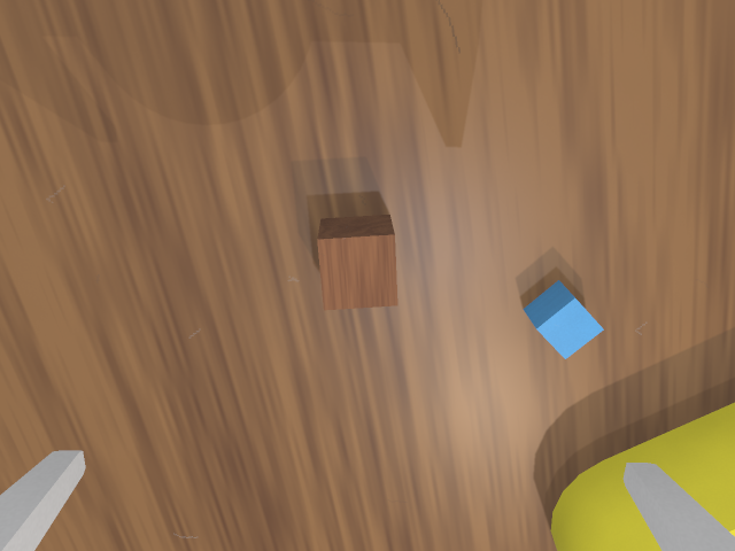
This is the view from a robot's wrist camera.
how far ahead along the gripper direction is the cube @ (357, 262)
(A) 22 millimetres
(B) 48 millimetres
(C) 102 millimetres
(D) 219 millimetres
C
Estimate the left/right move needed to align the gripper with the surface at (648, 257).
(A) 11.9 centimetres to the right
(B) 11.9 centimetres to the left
A
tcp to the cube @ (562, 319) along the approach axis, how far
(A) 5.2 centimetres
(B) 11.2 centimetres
B
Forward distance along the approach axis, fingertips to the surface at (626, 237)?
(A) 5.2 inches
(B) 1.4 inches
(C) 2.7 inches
A
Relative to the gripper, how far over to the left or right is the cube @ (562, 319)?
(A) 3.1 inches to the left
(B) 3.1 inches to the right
B
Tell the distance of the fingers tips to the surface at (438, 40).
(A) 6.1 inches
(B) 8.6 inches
A
